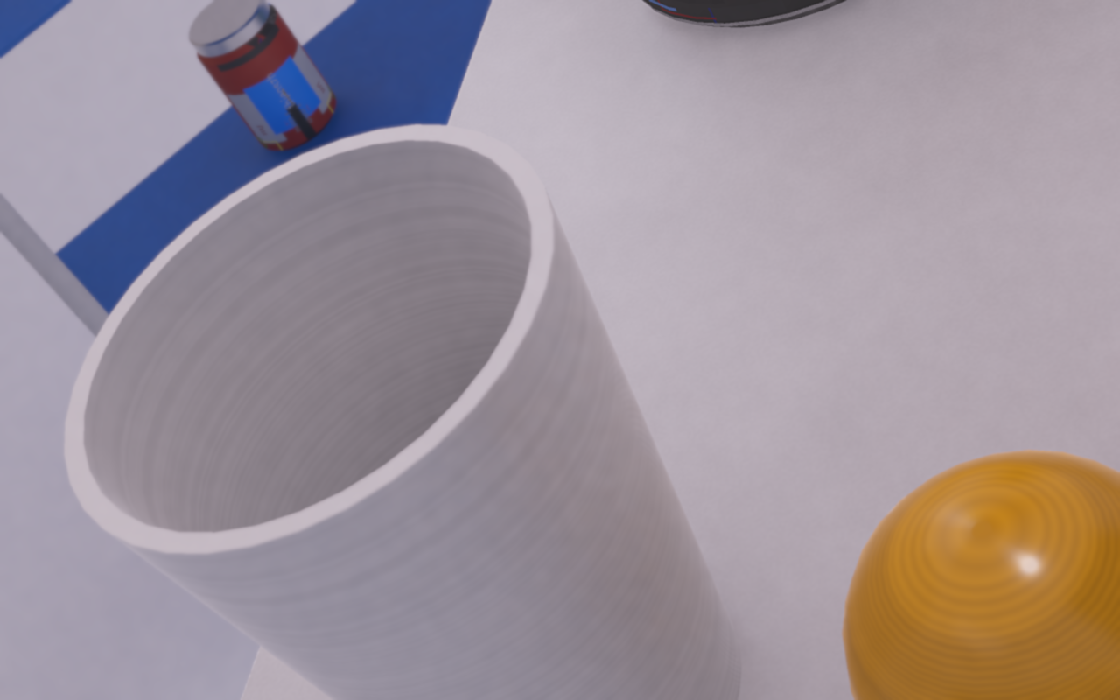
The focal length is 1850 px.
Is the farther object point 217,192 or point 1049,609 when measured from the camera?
point 217,192

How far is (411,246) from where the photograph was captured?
273mm

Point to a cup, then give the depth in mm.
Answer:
(346, 375), 285 mm

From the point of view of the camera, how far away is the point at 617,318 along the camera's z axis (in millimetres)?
360

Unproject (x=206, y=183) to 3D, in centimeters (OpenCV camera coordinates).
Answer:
(-31.7, -14.9, 166.1)

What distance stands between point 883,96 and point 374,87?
1.31 m

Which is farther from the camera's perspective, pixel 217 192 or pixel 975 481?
pixel 217 192

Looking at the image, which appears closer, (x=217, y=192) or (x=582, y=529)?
(x=582, y=529)

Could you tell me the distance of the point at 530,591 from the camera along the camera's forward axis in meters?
0.24

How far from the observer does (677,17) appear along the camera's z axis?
0.41 m

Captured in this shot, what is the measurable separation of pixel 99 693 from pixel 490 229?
1.56 metres

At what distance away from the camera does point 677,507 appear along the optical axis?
27.1 cm

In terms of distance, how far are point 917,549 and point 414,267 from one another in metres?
0.09

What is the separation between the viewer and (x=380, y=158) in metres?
0.26

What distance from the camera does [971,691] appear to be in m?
0.22

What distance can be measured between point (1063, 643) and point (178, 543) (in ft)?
0.35

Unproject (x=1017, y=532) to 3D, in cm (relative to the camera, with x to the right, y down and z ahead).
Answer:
(5.6, 2.2, 22.7)

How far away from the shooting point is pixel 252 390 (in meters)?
0.28
